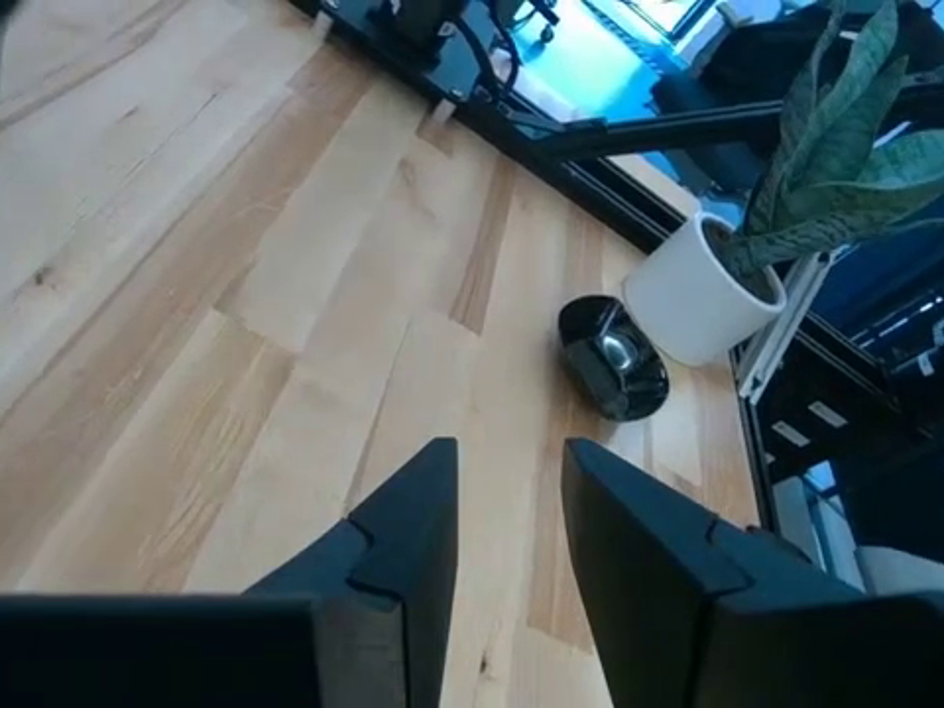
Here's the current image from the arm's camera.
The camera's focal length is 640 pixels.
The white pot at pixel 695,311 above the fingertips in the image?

yes

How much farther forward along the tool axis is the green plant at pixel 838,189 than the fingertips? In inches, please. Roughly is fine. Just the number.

12

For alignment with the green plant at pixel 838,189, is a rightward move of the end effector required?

yes

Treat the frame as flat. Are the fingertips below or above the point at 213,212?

below

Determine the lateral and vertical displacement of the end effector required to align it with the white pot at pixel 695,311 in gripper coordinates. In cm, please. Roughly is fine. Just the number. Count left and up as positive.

-16, -7

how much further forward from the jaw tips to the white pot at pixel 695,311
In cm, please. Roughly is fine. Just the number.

35

